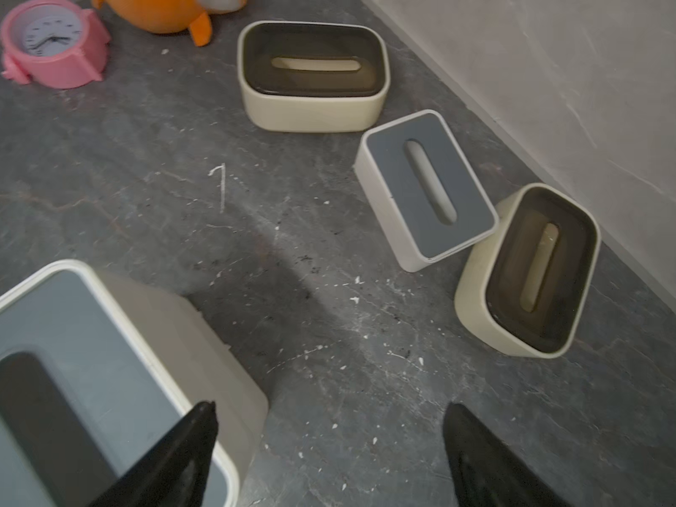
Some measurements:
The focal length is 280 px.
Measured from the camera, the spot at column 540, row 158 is 0.473 metres away.
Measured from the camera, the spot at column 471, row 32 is 0.439 metres away.
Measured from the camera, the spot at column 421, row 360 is 0.368 metres away.
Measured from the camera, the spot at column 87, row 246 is 0.348 metres away.
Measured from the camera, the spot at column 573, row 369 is 0.393 metres away.
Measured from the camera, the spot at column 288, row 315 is 0.360 metres away.
